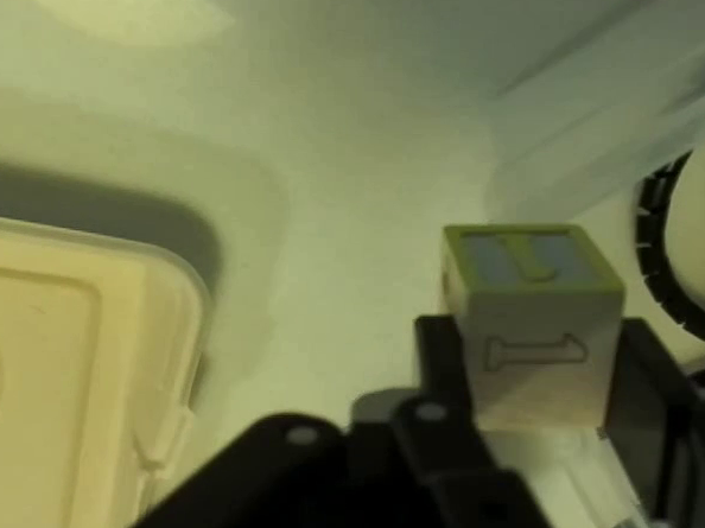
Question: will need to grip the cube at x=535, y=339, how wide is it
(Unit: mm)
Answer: around 30 mm

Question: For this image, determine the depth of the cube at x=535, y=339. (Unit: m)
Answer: around 0.159 m

